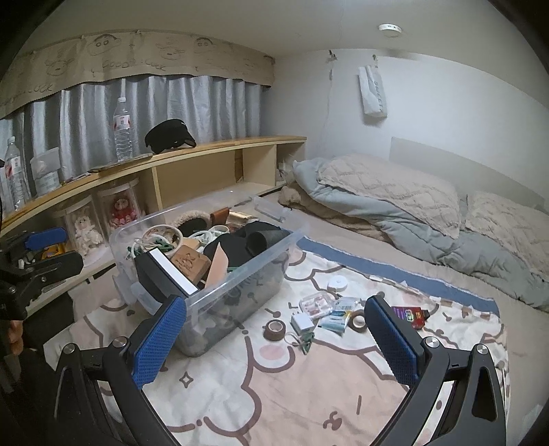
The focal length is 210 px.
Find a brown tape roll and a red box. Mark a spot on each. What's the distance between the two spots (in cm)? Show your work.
Brown tape roll: pixel (275, 330), depth ≈ 41.1 cm
Red box: pixel (410, 314), depth ≈ 40.6 cm
Gap across the image ≈ 32.3 cm
Depth gap = 41.1 - 40.6 = 0.5 cm
Straight-line distance = √(gap across the image² + depth gap²) = √(32.3² + 0.5²) = 32.3 cm
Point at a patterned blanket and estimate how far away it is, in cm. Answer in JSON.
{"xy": [292, 395], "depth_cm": 28.7}
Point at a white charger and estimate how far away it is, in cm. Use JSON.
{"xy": [302, 323], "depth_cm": 42.4}
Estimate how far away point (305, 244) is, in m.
0.72
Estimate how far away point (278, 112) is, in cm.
133.7
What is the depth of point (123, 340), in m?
0.06
